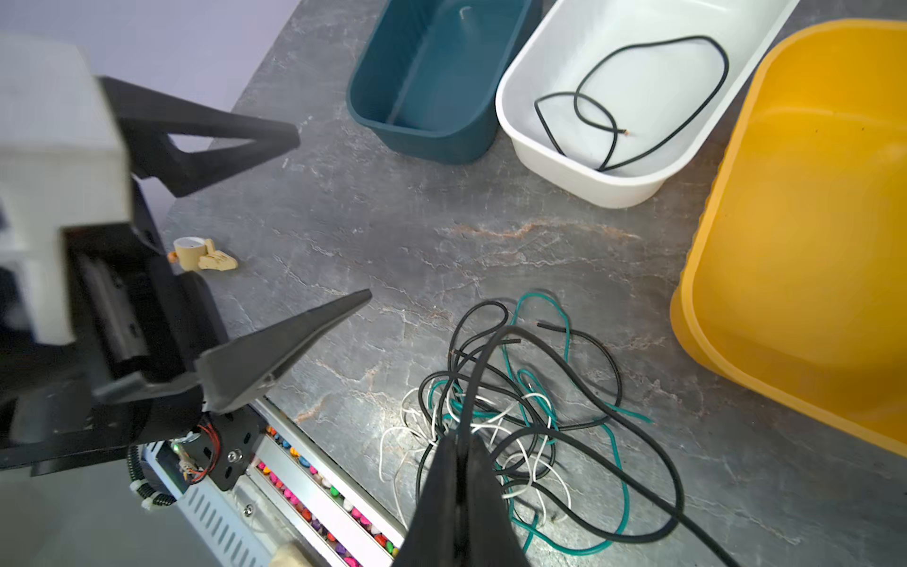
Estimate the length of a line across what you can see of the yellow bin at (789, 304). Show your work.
Physical size ~ 23.0 cm
Edges: (788, 38), (788, 406)
Apparent size = 406 - 38 = 368 px
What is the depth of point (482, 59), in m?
0.374
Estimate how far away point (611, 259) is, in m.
0.279
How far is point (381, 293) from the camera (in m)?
0.336
